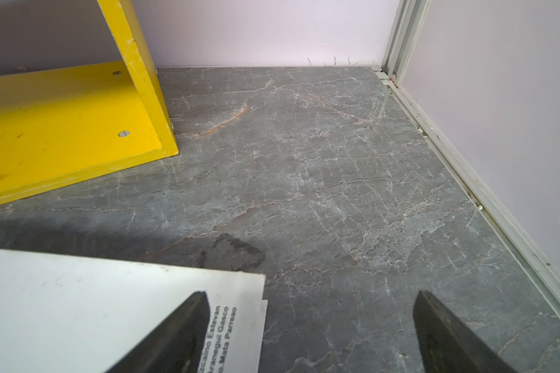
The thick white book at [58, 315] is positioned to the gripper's left.
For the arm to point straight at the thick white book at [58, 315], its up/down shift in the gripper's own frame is 2.2 centimeters down.
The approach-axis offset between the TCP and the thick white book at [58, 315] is 1.2 centimeters.
